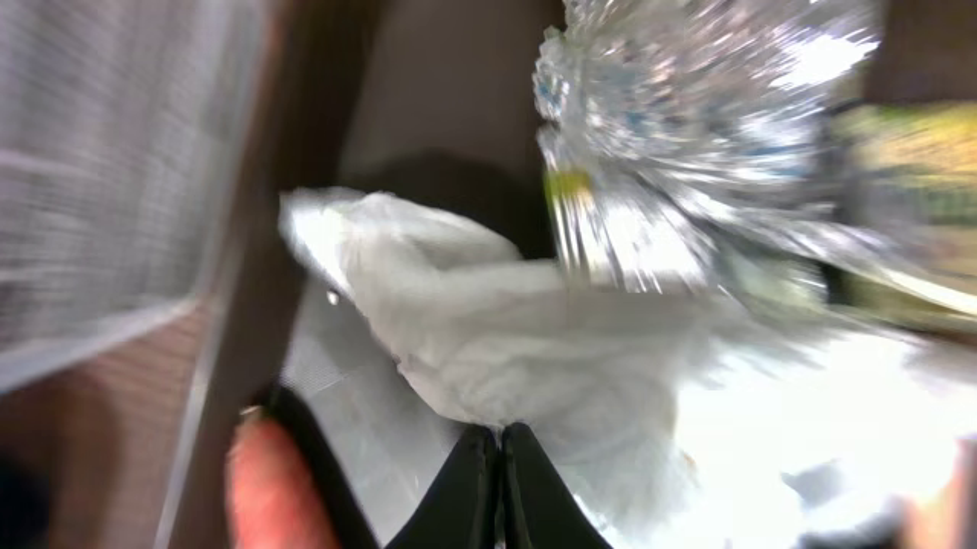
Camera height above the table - 11 cm
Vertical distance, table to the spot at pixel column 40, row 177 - 5 cm
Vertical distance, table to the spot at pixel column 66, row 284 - 5 cm
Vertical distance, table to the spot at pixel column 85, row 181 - 5 cm
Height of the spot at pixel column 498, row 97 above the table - 0 cm
